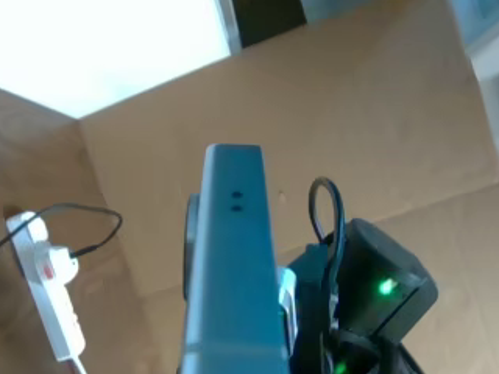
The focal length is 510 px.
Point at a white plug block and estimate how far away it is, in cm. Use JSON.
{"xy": [49, 264], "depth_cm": 65.6}
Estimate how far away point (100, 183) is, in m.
1.107
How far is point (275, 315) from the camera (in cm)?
8.1
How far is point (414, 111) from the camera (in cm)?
97.4
